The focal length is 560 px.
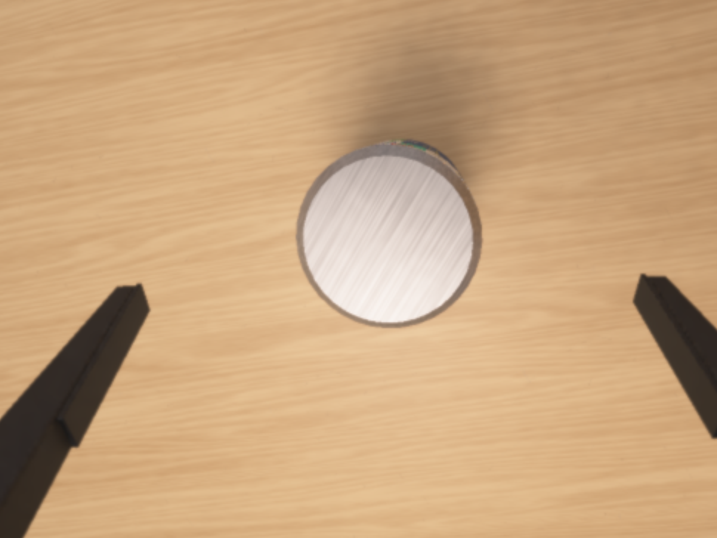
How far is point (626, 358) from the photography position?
32.9 centimetres

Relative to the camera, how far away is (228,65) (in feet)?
1.041

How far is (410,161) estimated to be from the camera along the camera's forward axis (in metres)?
0.209

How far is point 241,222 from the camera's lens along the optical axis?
13.34 inches

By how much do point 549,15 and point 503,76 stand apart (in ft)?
0.124

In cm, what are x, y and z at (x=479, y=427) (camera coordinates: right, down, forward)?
(7.6, 9.9, 35.2)

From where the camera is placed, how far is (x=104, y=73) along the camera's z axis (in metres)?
0.328

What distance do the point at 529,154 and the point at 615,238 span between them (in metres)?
0.069

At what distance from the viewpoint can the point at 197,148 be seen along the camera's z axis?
33.1cm

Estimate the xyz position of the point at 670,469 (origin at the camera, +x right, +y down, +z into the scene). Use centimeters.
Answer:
(19.1, 12.3, 34.2)

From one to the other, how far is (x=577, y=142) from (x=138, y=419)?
1.065 ft

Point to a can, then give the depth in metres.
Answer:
(389, 234), 0.217 metres

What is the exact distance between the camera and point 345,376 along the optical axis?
1.164 feet

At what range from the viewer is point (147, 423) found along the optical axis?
0.382 meters
